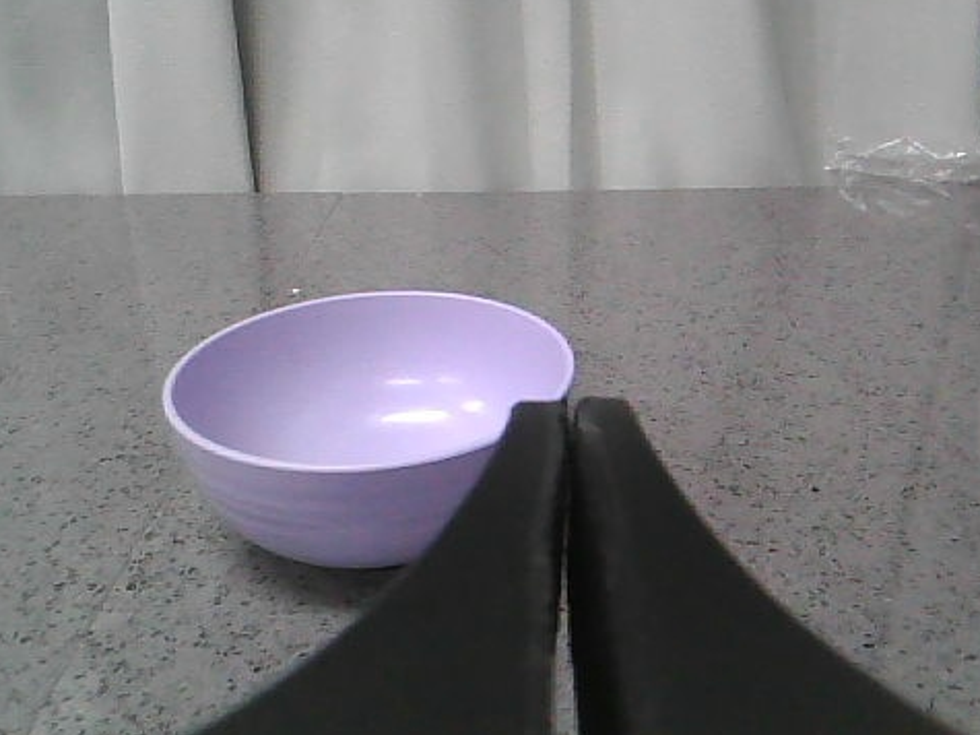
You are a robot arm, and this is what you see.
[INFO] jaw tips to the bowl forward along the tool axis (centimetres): 23.1
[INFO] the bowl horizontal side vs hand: left
